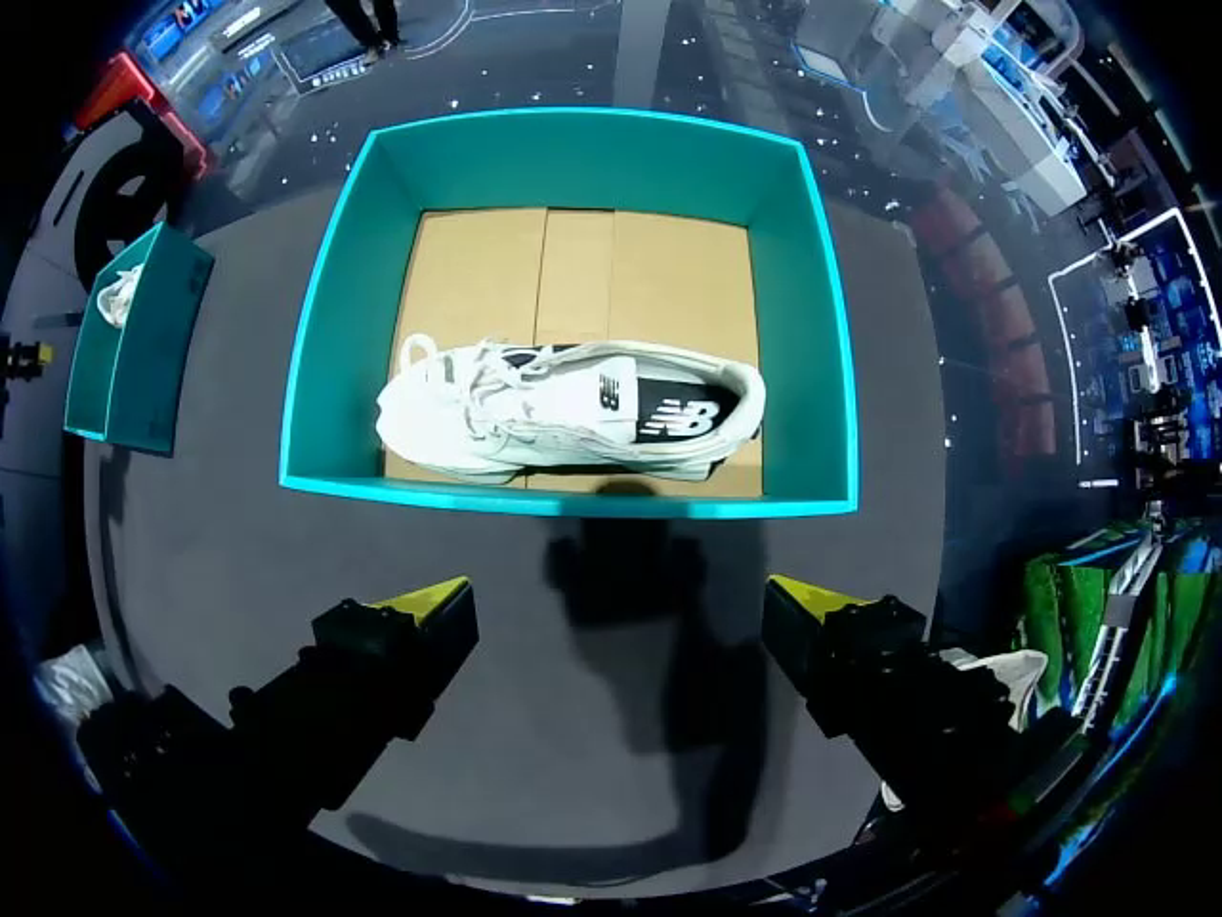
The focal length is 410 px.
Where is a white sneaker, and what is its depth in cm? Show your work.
Position in the image: (485, 411)
Edges: (569, 464), (573, 346)
Size in pixels = √((573 - 569)² + (464 - 346)²) = 118 px
True size ≈ 7.5 cm
Distance = focal length · true size / size in pixels = 410 · 7.5 / 118 = 26.1 cm
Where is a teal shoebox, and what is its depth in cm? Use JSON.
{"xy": [524, 157], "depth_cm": 28.7}
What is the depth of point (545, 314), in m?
0.35
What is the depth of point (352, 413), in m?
0.28
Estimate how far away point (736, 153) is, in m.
0.27
